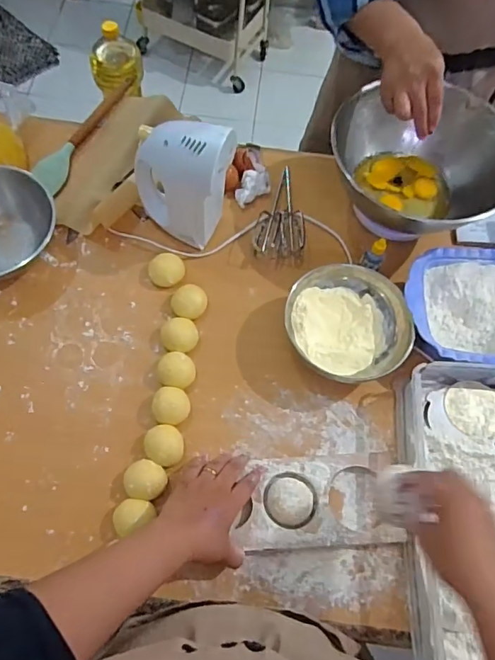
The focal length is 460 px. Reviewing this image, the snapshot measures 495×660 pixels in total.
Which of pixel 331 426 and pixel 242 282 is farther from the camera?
pixel 242 282

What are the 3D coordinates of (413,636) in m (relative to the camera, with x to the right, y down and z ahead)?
(0.190, 0.354, 0.524)

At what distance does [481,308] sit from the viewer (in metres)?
0.69

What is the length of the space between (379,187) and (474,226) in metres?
0.18

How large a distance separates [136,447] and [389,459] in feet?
1.08

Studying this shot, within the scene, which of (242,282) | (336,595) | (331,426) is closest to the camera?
(336,595)

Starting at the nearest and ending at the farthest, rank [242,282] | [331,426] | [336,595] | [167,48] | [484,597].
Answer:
[484,597] → [336,595] → [331,426] → [242,282] → [167,48]

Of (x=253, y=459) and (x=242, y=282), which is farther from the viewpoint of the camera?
(x=242, y=282)

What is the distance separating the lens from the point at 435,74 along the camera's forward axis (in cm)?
61.8

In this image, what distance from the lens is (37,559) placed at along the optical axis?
1.725 ft

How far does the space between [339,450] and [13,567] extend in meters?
0.43

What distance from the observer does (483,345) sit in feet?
2.19

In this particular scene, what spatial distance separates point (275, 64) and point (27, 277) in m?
1.74

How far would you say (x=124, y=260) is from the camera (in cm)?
71.8

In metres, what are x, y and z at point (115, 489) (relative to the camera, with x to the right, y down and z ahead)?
(-0.169, 0.205, 0.570)

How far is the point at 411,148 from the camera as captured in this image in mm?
742

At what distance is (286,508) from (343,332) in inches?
10.28

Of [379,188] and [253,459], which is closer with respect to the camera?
[253,459]

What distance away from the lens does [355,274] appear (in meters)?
0.66

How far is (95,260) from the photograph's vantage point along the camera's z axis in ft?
2.35

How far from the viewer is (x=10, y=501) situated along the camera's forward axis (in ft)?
1.81

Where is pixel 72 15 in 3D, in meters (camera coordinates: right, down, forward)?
(-0.741, -1.320, 1.986)

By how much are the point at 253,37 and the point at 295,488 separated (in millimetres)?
1836
